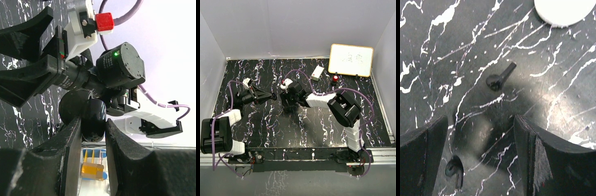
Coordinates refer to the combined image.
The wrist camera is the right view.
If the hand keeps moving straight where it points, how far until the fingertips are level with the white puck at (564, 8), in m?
0.061 m
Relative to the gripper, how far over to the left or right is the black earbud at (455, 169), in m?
0.026 m left
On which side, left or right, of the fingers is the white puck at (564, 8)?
right
